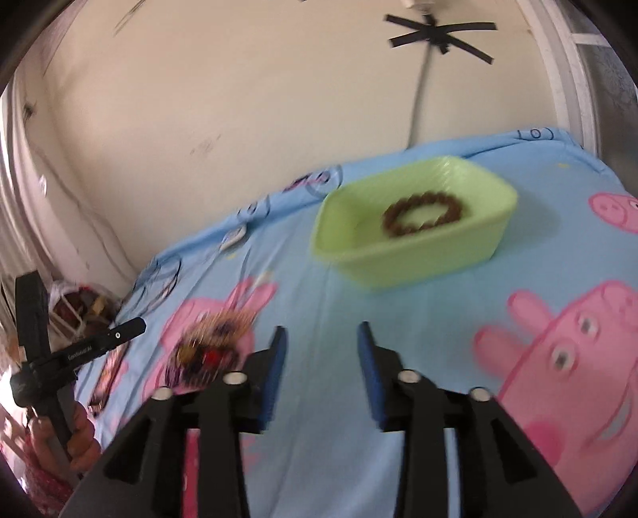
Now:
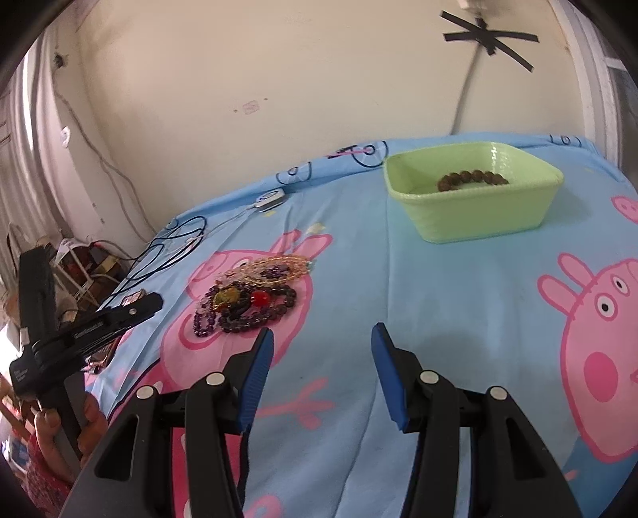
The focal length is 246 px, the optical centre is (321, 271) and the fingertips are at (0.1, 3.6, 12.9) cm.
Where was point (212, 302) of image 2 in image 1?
[176, 358]
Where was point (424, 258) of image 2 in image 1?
[355, 314]
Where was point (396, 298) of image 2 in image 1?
[321, 361]
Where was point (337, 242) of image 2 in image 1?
[281, 293]
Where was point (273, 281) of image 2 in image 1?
[222, 340]
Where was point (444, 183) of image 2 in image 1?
[388, 216]
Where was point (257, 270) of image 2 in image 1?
[212, 326]
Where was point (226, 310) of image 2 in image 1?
[186, 367]
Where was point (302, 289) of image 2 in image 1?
[246, 346]
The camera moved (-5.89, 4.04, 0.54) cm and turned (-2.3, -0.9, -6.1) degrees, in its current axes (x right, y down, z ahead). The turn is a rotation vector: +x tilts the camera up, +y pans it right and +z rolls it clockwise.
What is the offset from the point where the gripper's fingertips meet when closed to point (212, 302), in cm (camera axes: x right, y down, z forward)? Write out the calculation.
Same point in image 1: (176, 358)
Lens distortion: too large to triangulate
Estimated depth ≈ 24.2 cm
Right of the camera ≈ -11.6 cm
Down from the camera ≈ 3.3 cm
Offset = (right, down, depth) - fingertips = (-11.6, 3.3, 24.2) - (0.1, 3.6, 12.9) = (-11.7, -0.3, 11.3) cm
Would closing now pinch that exact spot? no
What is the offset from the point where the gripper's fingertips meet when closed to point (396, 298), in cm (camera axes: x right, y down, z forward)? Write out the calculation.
Same point in image 1: (321, 361)
Lens distortion: small
Corrected for the turn = (321, 361) rotated by (2.3, 0.9, 6.1) degrees = (316, 350)
Shift in x = 316 - 396 = -80 px
Pixels from centre = 316 - 321 = -5 px
Depth = (focal length × move right - pixels from centre × move ahead) / shift = (246 × (-5.89) - (-5) × 0.54) / (-80) = (-1448.94 - (-2.7)) / (-80) = -1446.24 / (-80) = 18.1 cm
Right of the camera ≈ 5.8 cm
Down from the camera ≈ 2.1 cm
Offset = (right, down, depth) - fingertips = (5.8, 2.1, 18.1) - (0.1, 3.6, 12.9) = (5.7, -1.5, 5.2) cm
Would closing now pinch that exact spot? no
